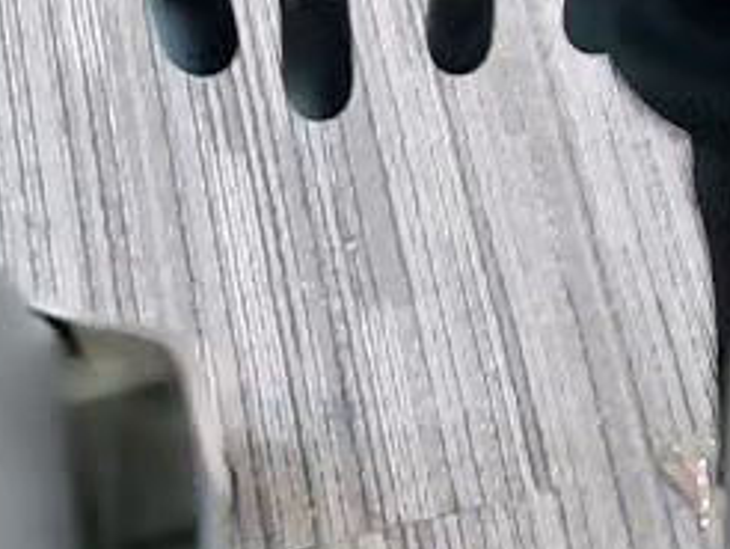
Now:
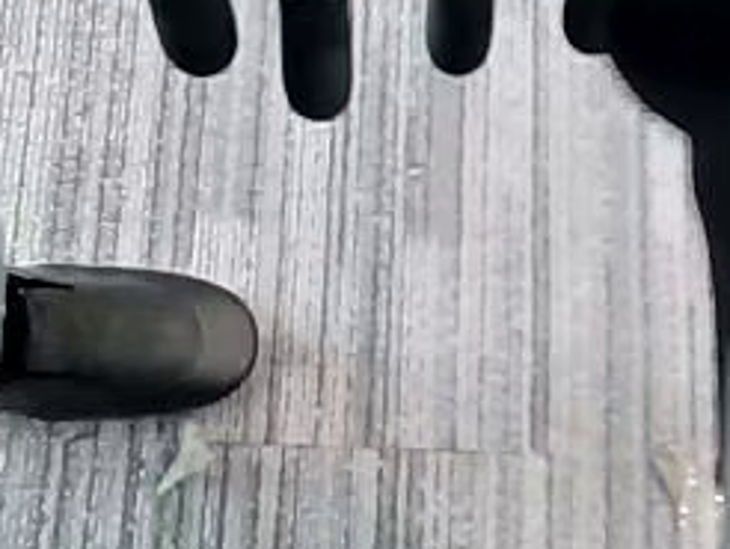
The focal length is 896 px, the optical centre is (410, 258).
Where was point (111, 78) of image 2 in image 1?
[26, 233]
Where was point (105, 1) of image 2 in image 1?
[2, 158]
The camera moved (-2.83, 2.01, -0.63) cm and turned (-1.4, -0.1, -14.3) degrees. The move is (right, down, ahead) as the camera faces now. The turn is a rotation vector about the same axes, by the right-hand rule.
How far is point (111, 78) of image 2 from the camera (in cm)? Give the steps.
In image 1: (26, 233)
Lens distortion: small
Without the rotation = (26, 233) rotated by (1.4, 0.1, 14.3) degrees = (48, 117)
Parallax in x = 48 - 111 = -63 px
Pixels from centre = 48 - 410 = -362 px
Depth = (focal length * move right - pixels from centre * move ahead) / parallax = (896 * (-2.83) - (-362) * (-0.63)) / (-63) = (-2535.68 - 228.06) / (-63) = -2763.74 / (-63) = 43.9 cm
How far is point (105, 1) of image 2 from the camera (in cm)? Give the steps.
In image 1: (2, 158)
Lens distortion: small
Without the rotation = (2, 158) rotated by (1.4, 0.1, 14.3) degrees = (42, 38)
Parallax in x = 42 - 105 = -63 px
Pixels from centre = 42 - 410 = -368 px
Depth = (focal length * move right - pixels from centre * move ahead) / parallax = (896 * (-2.83) - (-368) * (-0.63)) / (-63) = (-2535.68 - 231.84) / (-63) = -2767.52 / (-63) = 43.9 cm
